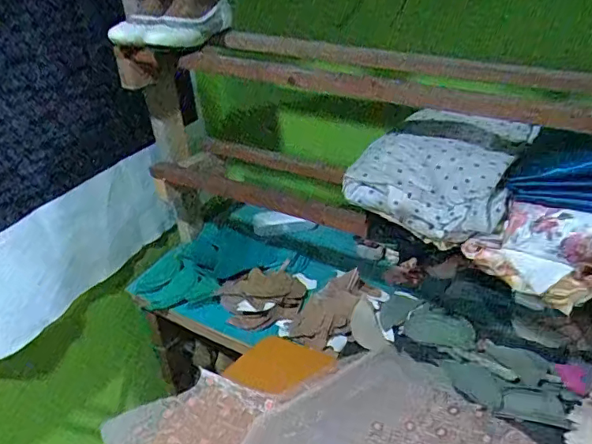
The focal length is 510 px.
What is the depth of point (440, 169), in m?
0.68
